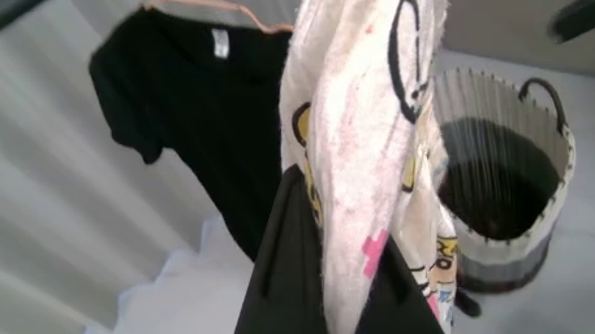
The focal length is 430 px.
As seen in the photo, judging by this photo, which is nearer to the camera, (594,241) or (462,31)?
(594,241)

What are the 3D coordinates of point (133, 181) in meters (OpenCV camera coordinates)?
(-0.531, 0.048, 1.339)

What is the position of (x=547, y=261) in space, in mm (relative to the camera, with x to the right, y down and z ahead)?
(678, 260, 1150)

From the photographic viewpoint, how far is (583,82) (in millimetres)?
1508

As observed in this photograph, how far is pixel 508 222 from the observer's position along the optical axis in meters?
1.179

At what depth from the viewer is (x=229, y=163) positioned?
66.7cm

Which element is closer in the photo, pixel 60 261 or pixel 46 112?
pixel 46 112

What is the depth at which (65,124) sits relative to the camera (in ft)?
3.732

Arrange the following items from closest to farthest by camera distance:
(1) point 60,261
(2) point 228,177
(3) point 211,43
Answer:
(3) point 211,43 < (2) point 228,177 < (1) point 60,261

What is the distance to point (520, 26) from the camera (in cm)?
160.1

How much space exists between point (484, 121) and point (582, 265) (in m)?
0.462

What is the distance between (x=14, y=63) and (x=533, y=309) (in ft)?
4.726

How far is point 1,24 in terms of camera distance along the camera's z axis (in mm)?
419

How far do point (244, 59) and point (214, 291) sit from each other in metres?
1.105

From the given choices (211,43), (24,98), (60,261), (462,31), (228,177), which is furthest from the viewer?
(462,31)

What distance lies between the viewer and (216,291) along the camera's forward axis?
4.704 ft

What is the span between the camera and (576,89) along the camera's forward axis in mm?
1497

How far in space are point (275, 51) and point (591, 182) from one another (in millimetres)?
1189

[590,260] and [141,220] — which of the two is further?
[141,220]

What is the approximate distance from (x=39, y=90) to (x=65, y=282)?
2.171ft

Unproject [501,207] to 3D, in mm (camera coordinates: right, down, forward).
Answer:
(575, 115, 1200)

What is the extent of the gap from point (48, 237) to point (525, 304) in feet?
4.552

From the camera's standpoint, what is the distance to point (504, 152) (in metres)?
1.150
